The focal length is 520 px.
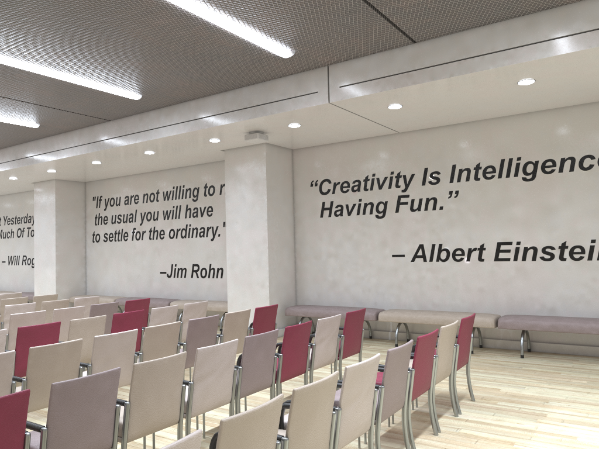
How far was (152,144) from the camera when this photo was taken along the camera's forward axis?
916 cm

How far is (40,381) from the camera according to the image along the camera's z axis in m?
4.05

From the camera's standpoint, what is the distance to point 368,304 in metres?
9.09

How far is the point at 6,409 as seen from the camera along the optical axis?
262cm

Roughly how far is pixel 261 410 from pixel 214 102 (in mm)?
6400

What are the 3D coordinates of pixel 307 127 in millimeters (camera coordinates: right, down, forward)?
(125, -1547, 8198)

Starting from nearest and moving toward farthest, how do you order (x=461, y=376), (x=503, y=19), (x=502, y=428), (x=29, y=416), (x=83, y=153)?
(x=502, y=428) < (x=29, y=416) < (x=503, y=19) < (x=461, y=376) < (x=83, y=153)

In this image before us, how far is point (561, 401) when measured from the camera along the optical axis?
202 inches

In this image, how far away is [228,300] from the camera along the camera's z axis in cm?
980

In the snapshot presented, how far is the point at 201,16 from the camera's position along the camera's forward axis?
5232 millimetres

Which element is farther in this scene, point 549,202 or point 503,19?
point 549,202

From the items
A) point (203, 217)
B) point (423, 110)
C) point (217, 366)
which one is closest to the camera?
point (217, 366)

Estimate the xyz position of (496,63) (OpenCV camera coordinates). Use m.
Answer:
(2.15, -1.77, 5.67)

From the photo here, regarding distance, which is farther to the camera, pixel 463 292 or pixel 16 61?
pixel 463 292

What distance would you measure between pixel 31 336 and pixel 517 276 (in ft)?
21.2

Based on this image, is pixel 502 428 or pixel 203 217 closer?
pixel 502 428

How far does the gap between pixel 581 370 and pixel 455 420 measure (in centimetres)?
262

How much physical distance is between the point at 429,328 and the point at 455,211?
6.40 feet

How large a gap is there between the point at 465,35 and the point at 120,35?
152 inches

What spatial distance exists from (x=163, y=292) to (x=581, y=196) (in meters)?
8.78

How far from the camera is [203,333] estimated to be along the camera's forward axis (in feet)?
18.0

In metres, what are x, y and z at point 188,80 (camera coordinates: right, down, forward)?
(-1.57, -2.04, 7.32)

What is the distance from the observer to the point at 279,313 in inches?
374
